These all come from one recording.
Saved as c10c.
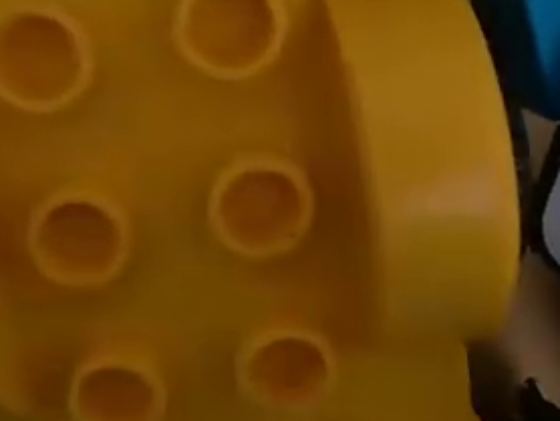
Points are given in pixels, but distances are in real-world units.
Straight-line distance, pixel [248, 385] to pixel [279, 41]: 0.03 m.
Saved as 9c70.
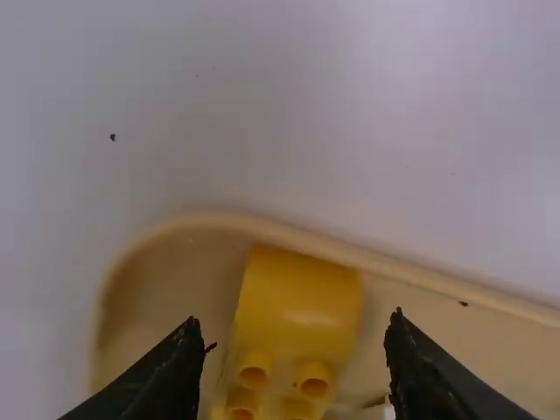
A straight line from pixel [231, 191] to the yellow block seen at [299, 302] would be 0.03 m long.
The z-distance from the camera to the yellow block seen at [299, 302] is 0.08 m.
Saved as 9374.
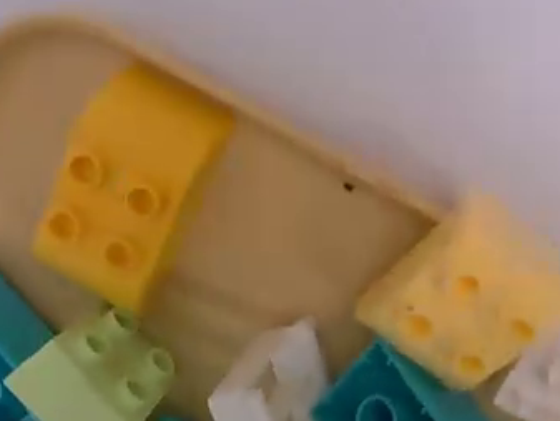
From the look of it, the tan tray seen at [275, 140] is 0.18 m from the camera.
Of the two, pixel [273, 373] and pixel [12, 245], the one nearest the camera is pixel [273, 373].
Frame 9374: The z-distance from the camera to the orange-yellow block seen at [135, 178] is 0.17 m.
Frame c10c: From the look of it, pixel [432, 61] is 0.06 m from the camera.
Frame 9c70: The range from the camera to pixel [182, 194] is 0.09 m.
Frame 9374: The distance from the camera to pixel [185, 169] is 0.16 m.
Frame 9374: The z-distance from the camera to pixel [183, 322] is 0.20 m.
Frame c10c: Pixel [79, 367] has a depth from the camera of 0.07 m.
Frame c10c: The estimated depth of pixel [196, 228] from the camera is 0.07 m.
